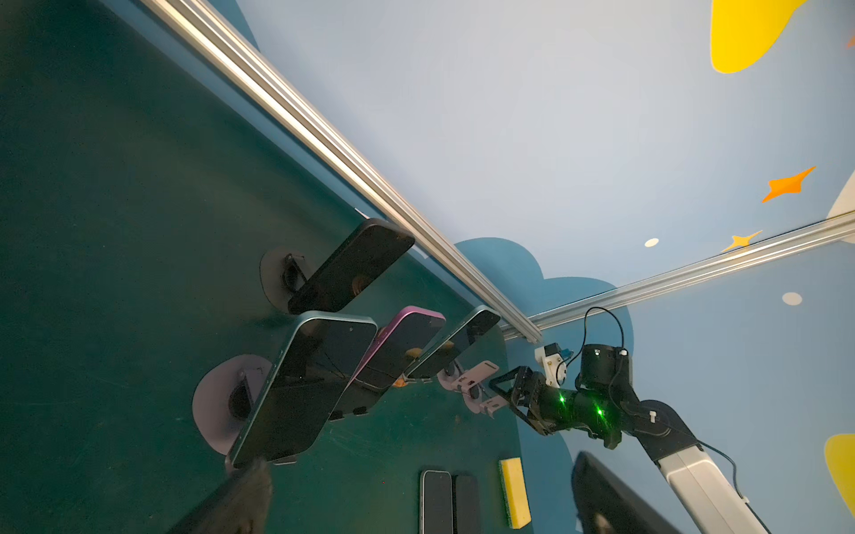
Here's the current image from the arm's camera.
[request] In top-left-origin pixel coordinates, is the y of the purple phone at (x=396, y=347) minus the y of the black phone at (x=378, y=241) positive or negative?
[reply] positive
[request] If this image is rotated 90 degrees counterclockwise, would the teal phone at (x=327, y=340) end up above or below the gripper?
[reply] below
